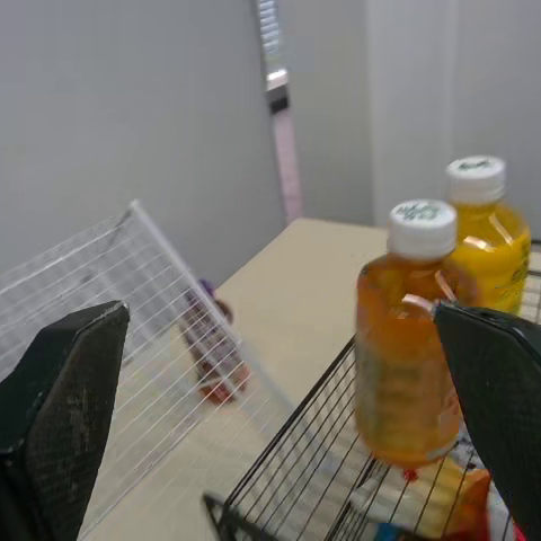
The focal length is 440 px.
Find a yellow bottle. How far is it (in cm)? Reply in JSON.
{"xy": [406, 399], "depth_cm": 23.0}
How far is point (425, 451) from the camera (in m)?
0.249
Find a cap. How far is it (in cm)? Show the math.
Position in the image: (424, 224)
Opposite edges: (389, 229), (455, 229)
Apparent size = 455 − 389 = 66 px
Real size ≈ 3.0 cm
Distance from the camera = focal length × real size / apparent size = 440 × 3.0 / 66 = 20.0 cm
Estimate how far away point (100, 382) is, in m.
0.081
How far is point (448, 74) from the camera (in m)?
0.926
